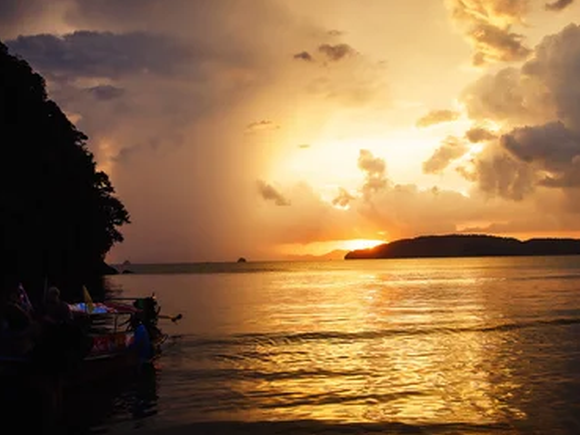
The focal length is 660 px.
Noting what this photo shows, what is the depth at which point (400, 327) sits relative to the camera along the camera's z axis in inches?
1790

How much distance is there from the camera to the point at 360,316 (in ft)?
183

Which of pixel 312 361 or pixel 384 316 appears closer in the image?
pixel 312 361

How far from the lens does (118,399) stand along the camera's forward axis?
943 inches

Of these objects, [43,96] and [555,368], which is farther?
[43,96]

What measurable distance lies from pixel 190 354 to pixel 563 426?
21.5 metres

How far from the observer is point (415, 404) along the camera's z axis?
68.9 ft

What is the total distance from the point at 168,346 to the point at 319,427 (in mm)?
21400

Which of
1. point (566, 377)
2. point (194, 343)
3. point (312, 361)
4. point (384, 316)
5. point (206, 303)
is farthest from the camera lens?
point (206, 303)

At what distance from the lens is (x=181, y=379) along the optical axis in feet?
91.3

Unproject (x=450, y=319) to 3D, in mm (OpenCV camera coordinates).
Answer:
(12232, 7829, 49640)

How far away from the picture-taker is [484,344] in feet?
115

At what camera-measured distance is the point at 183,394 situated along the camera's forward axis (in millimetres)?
24529

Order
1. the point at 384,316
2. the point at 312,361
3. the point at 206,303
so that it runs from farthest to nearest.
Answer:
the point at 206,303, the point at 384,316, the point at 312,361

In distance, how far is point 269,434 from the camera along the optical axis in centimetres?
1805

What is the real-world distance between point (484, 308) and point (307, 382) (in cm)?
3639

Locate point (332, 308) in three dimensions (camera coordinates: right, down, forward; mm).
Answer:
(4357, 9207, 66860)

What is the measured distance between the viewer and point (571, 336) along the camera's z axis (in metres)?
37.0

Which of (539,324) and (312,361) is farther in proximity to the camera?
(539,324)

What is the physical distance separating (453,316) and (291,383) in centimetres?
2954

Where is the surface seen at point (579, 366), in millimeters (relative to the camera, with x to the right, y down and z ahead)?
(12289, 6391, 27201)

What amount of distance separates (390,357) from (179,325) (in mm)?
22034

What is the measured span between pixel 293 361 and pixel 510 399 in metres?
12.1
